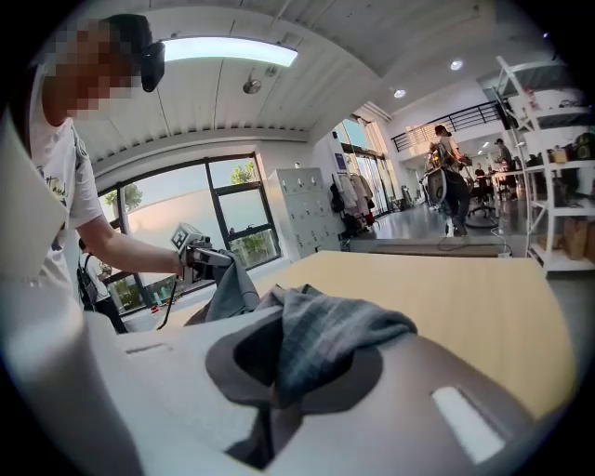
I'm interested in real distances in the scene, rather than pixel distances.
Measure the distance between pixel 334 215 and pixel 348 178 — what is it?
2.981 ft

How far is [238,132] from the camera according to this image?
6.558 ft

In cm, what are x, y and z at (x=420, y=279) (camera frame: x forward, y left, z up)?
(31.7, -34.8, -11.8)

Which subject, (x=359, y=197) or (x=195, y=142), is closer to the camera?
(x=195, y=142)

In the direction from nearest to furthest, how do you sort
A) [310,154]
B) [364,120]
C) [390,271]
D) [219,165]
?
[390,271], [219,165], [310,154], [364,120]

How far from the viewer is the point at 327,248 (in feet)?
8.031

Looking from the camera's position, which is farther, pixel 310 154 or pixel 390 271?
pixel 310 154

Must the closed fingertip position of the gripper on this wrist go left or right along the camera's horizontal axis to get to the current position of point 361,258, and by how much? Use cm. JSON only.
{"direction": "right", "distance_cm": 29.7}

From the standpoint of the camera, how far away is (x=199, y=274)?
0.326 metres

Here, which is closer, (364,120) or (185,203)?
(185,203)

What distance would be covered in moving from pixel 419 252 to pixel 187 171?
3.858 meters

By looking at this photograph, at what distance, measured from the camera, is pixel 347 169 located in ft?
11.365

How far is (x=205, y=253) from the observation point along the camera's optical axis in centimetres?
30.4

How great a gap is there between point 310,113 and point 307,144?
769 mm

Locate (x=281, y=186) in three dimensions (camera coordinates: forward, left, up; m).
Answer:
(2.033, 0.264, 0.781)

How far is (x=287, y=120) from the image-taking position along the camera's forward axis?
219.1 cm

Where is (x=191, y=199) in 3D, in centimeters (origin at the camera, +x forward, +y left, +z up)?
(199.8, 183.1, 65.9)

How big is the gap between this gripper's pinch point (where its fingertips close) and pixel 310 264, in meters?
0.654

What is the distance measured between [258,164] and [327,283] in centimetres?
269.6

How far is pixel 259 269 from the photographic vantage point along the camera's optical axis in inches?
93.17

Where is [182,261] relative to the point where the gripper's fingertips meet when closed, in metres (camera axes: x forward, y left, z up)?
(0.186, 0.286, -0.007)

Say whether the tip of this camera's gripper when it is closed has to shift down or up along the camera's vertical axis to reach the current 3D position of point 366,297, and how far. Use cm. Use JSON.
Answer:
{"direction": "down", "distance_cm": 11.0}

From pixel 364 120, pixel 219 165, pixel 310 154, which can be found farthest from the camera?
pixel 364 120

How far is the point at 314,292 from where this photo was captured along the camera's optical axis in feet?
1.381

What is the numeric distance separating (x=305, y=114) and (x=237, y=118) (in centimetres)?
123.6

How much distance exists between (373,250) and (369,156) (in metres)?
4.381

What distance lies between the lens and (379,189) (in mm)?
4771
